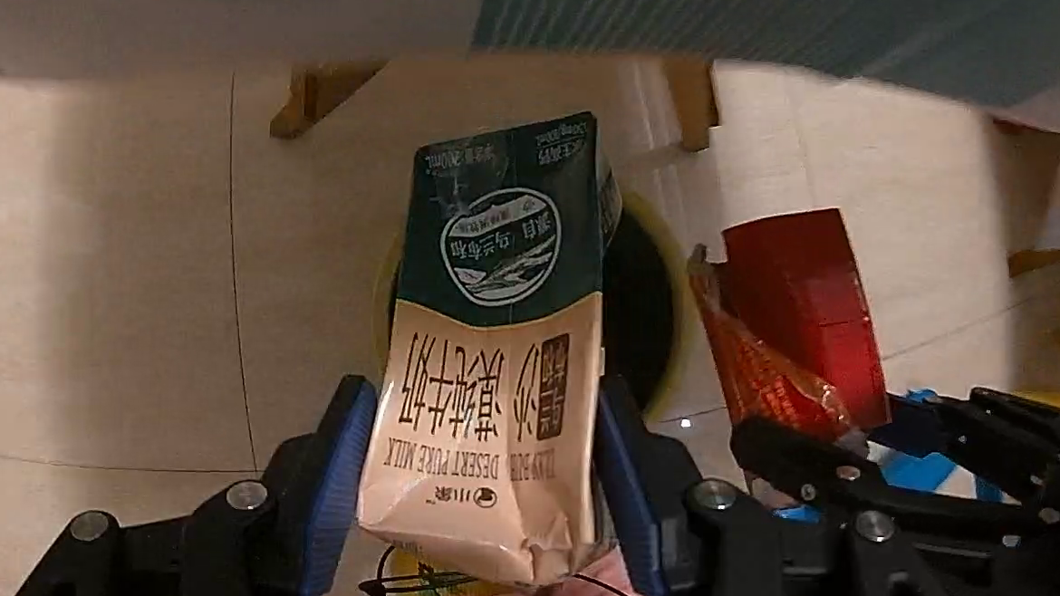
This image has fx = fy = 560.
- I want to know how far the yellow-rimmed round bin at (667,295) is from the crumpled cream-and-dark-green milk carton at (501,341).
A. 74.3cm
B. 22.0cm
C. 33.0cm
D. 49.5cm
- C
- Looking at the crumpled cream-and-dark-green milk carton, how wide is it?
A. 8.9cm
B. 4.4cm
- B
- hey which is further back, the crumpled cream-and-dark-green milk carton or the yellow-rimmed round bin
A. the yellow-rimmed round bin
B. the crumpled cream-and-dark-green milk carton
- A
